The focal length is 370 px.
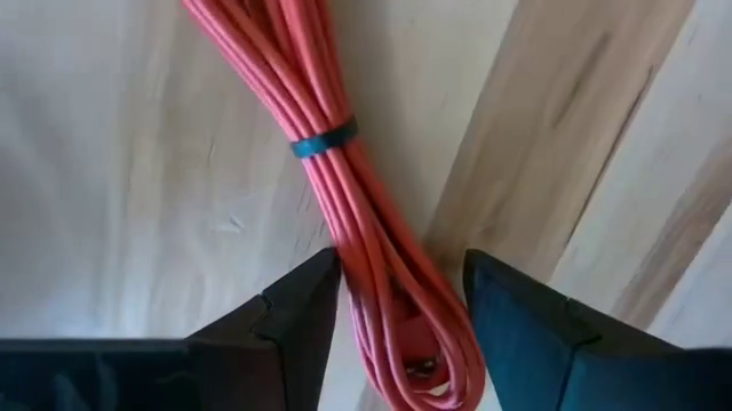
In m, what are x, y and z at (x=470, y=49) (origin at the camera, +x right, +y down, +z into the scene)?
(0.023, -0.036, 0.082)

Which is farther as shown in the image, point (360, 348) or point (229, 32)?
point (360, 348)

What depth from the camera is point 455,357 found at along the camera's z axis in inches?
3.94

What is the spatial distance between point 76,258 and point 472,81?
10.8 centimetres

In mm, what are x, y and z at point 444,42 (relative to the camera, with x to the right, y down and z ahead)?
(17, -37, 82)

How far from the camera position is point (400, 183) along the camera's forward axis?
9.2 cm

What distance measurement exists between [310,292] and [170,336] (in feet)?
0.18

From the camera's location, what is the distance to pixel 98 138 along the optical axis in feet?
0.28

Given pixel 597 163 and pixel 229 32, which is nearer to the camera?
pixel 229 32

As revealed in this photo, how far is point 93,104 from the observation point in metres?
0.08

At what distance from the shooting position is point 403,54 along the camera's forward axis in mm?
82

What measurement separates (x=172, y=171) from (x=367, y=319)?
0.197 ft

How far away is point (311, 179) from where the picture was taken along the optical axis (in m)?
0.09

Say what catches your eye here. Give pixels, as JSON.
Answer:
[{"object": "bundled red cable", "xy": [366, 217]}]

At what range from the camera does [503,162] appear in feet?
0.30

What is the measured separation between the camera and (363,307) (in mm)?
95

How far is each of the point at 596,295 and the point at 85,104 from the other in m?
0.14
